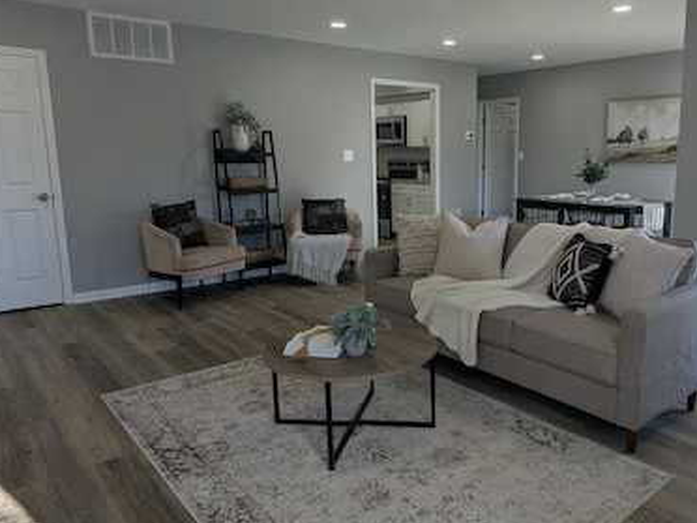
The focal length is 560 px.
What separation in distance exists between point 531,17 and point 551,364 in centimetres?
343

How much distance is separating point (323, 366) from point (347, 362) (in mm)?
103

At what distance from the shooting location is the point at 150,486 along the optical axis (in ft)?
7.83

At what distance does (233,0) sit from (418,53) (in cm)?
280

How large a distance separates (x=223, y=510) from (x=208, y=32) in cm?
455

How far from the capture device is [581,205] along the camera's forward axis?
5582mm

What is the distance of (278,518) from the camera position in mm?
2111

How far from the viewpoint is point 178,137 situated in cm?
547

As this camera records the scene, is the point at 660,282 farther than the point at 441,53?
No

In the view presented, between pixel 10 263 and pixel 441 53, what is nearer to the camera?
pixel 10 263

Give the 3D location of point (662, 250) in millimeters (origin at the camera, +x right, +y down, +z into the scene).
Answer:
(1528, -54, 2547)

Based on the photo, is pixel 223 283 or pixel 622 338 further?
pixel 223 283

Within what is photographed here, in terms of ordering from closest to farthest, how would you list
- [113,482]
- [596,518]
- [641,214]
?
1. [596,518]
2. [113,482]
3. [641,214]

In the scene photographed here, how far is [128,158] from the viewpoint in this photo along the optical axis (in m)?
5.28

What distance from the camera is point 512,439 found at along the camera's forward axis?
2.49m

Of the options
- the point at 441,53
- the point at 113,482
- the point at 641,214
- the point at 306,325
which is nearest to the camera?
the point at 113,482

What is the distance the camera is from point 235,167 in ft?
19.1

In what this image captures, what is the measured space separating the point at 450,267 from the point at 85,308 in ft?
10.6

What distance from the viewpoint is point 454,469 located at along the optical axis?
231cm

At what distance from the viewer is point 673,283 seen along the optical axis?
2481 mm

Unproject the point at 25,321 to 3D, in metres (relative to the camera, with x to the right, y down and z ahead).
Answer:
(-2.42, 0.45, 4.78)

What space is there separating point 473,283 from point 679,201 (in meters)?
1.55

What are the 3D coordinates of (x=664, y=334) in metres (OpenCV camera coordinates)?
(1.36, 0.32, 2.26)
